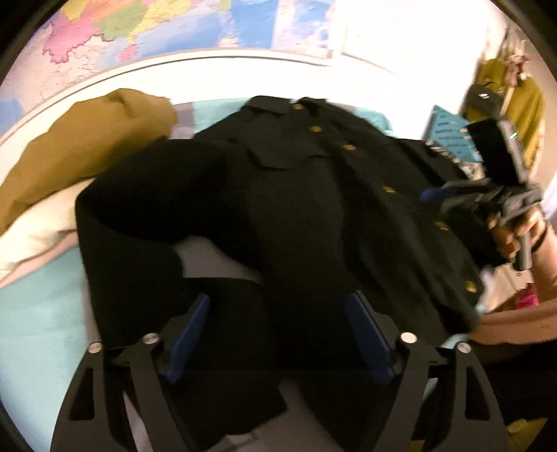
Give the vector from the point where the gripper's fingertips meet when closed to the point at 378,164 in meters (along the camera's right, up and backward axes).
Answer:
(0.157, 0.147, -0.151)

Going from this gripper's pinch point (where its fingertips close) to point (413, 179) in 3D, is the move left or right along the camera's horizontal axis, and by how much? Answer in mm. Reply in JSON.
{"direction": "right", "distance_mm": 216}

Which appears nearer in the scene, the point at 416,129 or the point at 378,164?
the point at 378,164

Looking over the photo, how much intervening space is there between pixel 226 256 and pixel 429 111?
954 mm

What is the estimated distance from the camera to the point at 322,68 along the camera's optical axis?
0.365m

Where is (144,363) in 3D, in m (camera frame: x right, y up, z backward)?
(-0.043, -0.041, -0.052)

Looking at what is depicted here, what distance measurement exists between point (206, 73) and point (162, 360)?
0.440 metres

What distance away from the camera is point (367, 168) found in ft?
0.858

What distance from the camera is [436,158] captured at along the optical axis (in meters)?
0.325

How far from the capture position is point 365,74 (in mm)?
405

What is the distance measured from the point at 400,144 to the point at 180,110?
43.0 cm

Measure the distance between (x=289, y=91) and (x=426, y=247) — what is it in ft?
1.376

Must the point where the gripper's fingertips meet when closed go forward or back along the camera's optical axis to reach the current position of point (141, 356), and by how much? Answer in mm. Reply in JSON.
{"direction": "back", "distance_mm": 76}

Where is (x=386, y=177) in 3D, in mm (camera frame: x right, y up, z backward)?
(157, 87, -262)

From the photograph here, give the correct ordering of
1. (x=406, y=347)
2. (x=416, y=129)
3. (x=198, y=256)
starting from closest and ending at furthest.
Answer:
(x=406, y=347) < (x=198, y=256) < (x=416, y=129)

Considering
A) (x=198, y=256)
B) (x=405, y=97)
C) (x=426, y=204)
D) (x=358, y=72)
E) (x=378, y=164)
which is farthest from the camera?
(x=405, y=97)

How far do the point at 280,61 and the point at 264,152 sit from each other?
0.272m

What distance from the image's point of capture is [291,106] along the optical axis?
340 mm

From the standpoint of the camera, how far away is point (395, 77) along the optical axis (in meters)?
0.426

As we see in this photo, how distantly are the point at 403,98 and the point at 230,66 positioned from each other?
57.3 cm

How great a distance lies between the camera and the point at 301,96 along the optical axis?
415 millimetres

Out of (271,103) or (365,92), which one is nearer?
(271,103)

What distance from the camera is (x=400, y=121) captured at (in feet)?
1.909

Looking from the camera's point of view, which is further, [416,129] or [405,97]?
[416,129]

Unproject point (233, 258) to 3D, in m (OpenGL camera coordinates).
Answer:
(-0.036, -0.017, -0.184)

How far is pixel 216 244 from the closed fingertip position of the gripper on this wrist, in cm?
8.5

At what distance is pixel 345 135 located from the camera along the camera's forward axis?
0.333m
